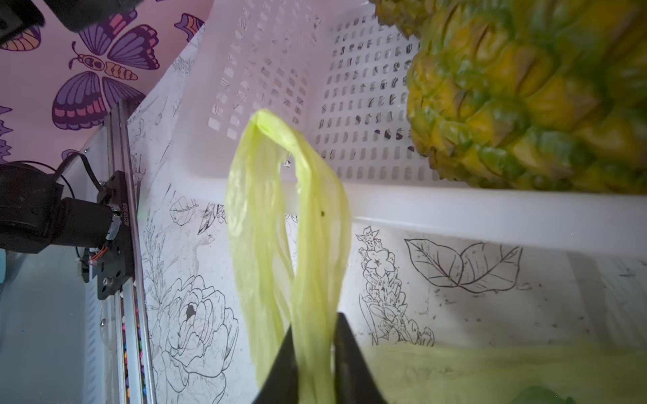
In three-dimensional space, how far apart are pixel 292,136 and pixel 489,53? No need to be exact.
0.08 meters
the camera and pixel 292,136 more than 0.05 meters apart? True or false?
true
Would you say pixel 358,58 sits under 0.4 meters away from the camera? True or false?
true
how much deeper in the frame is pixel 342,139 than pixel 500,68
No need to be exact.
0.14 meters
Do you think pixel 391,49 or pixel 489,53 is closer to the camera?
pixel 489,53
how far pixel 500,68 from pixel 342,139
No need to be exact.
0.14 meters
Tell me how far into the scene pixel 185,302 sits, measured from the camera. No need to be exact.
0.26 meters
